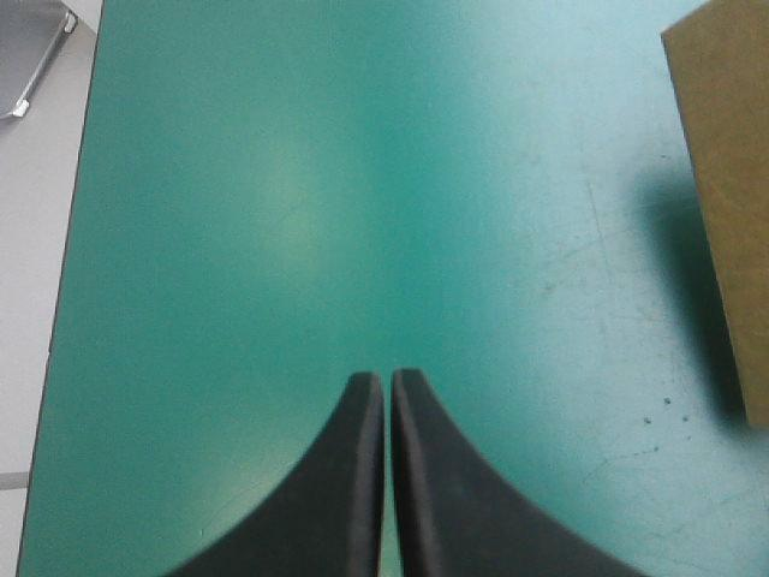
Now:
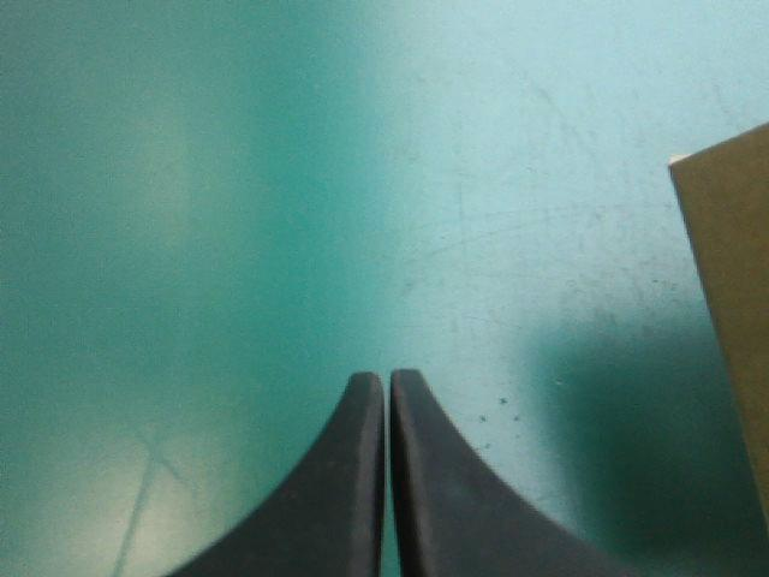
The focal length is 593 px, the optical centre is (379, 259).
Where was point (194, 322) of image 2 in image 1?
[339, 344]
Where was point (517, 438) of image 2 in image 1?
[688, 440]
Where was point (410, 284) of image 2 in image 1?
[548, 288]
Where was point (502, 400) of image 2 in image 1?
[666, 401]
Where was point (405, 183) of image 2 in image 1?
[530, 187]
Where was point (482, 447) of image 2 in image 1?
[650, 452]
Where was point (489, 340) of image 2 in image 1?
[643, 338]
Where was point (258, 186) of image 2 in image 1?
[385, 209]
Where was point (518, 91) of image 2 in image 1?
[640, 79]
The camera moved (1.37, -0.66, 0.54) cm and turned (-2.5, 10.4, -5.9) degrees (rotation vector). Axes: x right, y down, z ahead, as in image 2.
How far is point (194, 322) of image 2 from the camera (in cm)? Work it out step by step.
Same point in image 1: (339, 344)
Lens distortion: small
Corrected for the turn = (339, 344) rotated by (2.5, -10.4, 5.9) degrees = (221, 310)
Shift in x = 221 - 194 = 27 px
Pixels from centre = 221 - 379 = -158 px
Depth = (focal length * move right - pixels from centre * move ahead) / shift = (593 * 1.37 - (-158) * 0.54) / 27 = (812.41 - (-85.32)) / 27 = 897.73 / 27 = 33.2 cm
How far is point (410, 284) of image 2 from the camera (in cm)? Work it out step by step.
Same point in image 1: (548, 288)
Lens distortion: small
Corrected for the turn = (548, 288) rotated by (2.5, -10.4, 5.9) degrees = (434, 273)
Shift in x = 434 - 410 = 24 px
Pixels from centre = 434 - 379 = 55 px
Depth = (focal length * move right - pixels from centre * move ahead) / shift = (593 * 1.37 - 55 * 0.54) / 24 = (812.41 - 29.7) / 24 = 782.71 / 24 = 32.6 cm
